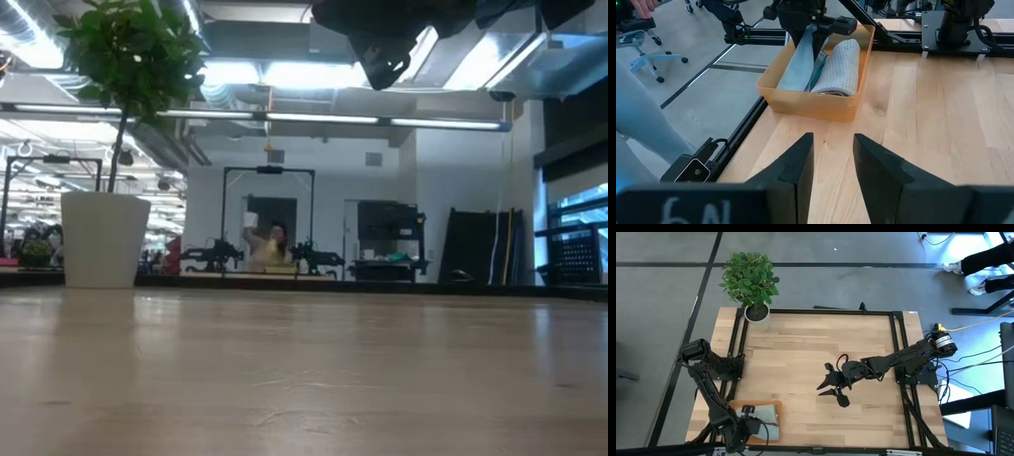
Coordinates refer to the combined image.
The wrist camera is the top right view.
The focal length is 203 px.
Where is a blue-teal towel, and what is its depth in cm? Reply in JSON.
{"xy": [801, 62], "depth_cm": 38.9}
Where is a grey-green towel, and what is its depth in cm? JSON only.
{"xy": [838, 67], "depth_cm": 38.7}
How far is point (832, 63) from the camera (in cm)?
40.5
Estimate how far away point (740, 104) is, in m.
1.65
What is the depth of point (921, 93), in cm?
38.3
